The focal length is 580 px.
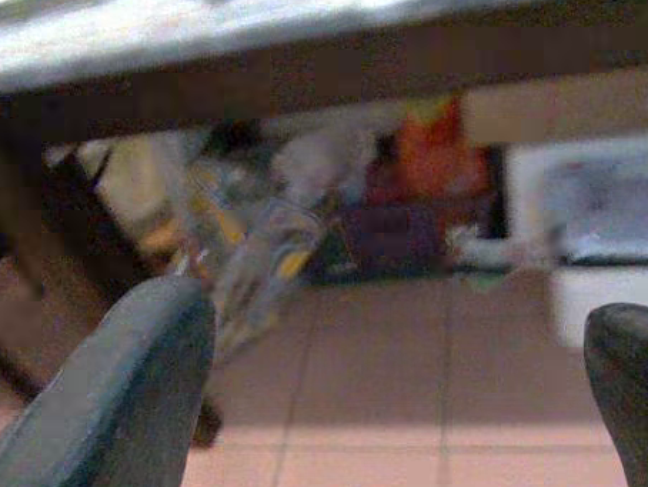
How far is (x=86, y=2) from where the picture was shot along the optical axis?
2.171 ft

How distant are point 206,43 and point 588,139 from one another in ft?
2.359

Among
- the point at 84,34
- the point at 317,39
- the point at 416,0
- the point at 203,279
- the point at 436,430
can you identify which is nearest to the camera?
the point at 416,0

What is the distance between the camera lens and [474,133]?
1.004 meters

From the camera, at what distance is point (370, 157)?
119.4 centimetres

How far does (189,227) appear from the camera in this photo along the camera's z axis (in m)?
1.150

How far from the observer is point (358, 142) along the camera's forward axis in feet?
4.003

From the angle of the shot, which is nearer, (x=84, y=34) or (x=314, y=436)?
(x=84, y=34)

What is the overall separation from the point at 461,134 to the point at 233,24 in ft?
2.125

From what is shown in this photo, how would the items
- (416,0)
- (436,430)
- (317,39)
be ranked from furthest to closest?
(436,430), (317,39), (416,0)

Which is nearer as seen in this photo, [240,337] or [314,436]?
[314,436]

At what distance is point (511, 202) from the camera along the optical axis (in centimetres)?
104.9

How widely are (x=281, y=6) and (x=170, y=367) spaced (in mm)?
454

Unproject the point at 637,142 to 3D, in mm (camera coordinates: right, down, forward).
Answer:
(516, -167, 923)

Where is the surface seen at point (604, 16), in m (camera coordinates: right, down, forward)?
(0.210, -0.170, 0.426)

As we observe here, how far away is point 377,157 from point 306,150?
148mm

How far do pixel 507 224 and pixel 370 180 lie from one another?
283mm

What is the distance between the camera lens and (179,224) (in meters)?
1.190

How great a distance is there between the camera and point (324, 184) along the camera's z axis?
1.164 meters

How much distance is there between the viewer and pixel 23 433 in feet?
0.205

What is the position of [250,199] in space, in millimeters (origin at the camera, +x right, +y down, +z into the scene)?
(-135, -82, 1108)

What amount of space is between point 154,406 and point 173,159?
110.9 cm

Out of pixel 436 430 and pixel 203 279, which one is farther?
pixel 203 279
